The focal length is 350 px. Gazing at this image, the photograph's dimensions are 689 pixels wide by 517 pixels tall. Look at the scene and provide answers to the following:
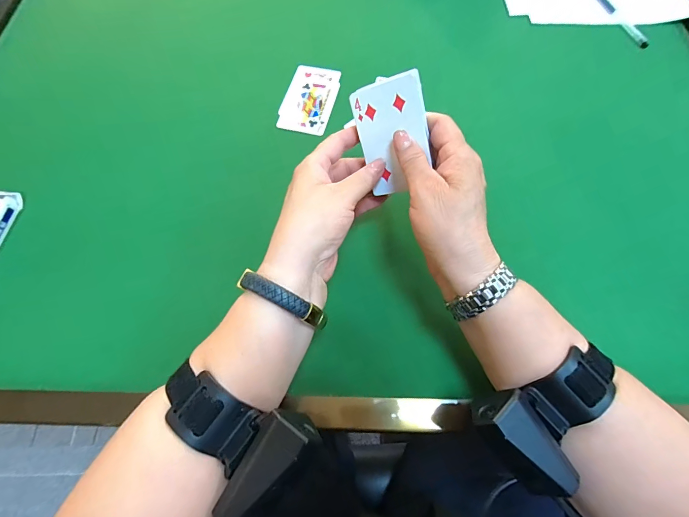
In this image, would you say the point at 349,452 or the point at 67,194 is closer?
the point at 67,194

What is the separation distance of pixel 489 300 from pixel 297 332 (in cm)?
13.4

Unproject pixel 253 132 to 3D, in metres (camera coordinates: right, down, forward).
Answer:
(-0.149, -0.206, 0.574)

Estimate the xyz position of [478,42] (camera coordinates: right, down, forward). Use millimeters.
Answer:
(182, -294, 477)

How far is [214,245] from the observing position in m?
0.55

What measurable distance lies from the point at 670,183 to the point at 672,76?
144 millimetres

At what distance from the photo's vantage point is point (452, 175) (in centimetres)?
25.2

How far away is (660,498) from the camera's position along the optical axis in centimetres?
20.8

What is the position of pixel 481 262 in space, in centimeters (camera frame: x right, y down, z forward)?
(9.3, 0.3, 23.8)

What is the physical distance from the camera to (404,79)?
269mm

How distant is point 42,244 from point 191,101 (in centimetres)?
28.4

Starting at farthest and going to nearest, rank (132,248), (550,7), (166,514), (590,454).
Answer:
(550,7) > (132,248) > (590,454) > (166,514)

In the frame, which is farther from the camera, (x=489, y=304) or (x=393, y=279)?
(x=393, y=279)

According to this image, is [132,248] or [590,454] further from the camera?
[132,248]

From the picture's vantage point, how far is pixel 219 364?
0.22 meters

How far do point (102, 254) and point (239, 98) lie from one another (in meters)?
0.31

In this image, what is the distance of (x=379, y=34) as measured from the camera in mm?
512

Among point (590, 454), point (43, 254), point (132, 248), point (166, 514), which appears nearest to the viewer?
point (166, 514)

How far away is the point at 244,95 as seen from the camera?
0.56 meters

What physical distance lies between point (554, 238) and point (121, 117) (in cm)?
63.6

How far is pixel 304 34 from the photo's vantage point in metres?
0.54

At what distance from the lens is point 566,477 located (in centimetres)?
21.5

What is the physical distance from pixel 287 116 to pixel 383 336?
28.1cm
